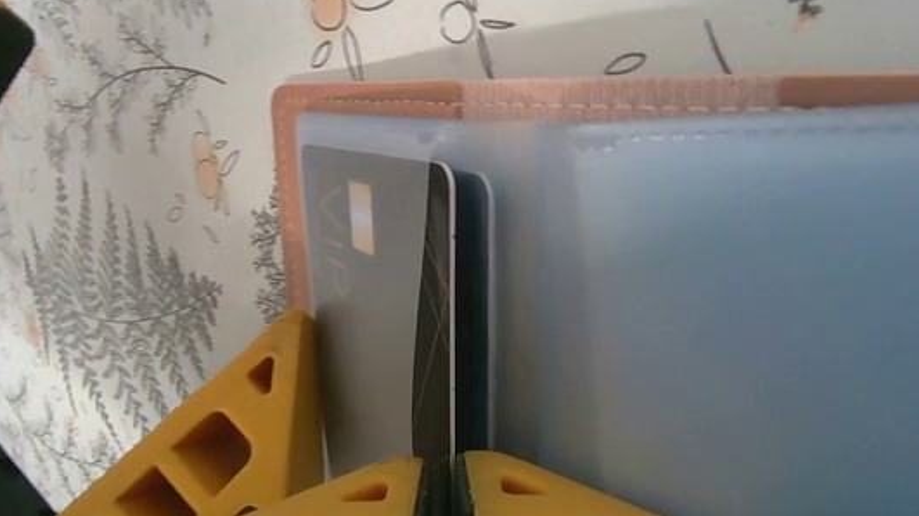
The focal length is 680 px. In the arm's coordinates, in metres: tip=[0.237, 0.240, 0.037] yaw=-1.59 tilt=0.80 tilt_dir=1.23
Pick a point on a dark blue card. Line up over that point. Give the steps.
Dark blue card: at (473, 312)
Spot straight below the gripper: (495, 456)
Offset right in the picture ≈ -0.005 m
Offset up in the picture ≈ 0.021 m
Picture right, in the arm's axes = (cos(yaw), sin(yaw)) = (cos(-1.59), sin(-1.59)) = (-0.019, -1.000)
Picture up, in the arm's axes = (-sin(yaw), cos(yaw)) = (1.000, -0.019)
Move = offset right × picture right + offset up × picture up = -0.005 × (-0.019, -1.000) + 0.021 × (1.000, -0.019) = (0.021, 0.005) m
Goal = tip + move = (0.237, 0.240) + (0.021, 0.005) = (0.258, 0.245) m
Length of the move = √(0.021² + 0.005²) = 0.022 m
Lined up to begin with (within 0.02 m)? 0.022 ≥ 0.02, so no
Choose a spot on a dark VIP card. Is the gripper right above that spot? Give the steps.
Dark VIP card: at (388, 295)
Spot straight below the gripper: (495, 456)
Offset right in the picture ≈ -0.022 m
Offset up in the picture ≈ 0.021 m
Picture right, in the arm's axes = (cos(yaw), sin(yaw)) = (cos(-1.59), sin(-1.59)) = (-0.019, -1.000)
Picture up, in the arm's axes = (-sin(yaw), cos(yaw)) = (1.000, -0.019)
Move = offset right × picture right + offset up × picture up = -0.022 × (-0.019, -1.000) + 0.021 × (1.000, -0.019) = (0.021, 0.022) m
Goal = tip + move = (0.237, 0.240) + (0.021, 0.022) = (0.258, 0.262) m
Length of the move = √(0.021² + 0.022²) = 0.030 m
Lined up (within 0.02 m)? 0.030 ≥ 0.02, so no
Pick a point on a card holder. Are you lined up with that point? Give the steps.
Card holder: at (577, 96)
Spot straight below the gripper: (495, 456)
Offset right in the picture ≈ 0.006 m
Offset up in the picture ≈ 0.052 m
Picture right, in the arm's axes = (cos(yaw), sin(yaw)) = (cos(-1.59), sin(-1.59)) = (-0.019, -1.000)
Picture up, in the arm's axes = (-sin(yaw), cos(yaw)) = (1.000, -0.019)
Move = offset right × picture right + offset up × picture up = 0.006 × (-0.019, -1.000) + 0.052 × (1.000, -0.019) = (0.052, -0.007) m
Goal = tip + move = (0.237, 0.240) + (0.052, -0.007) = (0.289, 0.233) m
Length of the move = √(0.052² + (-0.007)²) = 0.052 m
Lined up (within 0.02 m)? 0.052 ≥ 0.02, so no
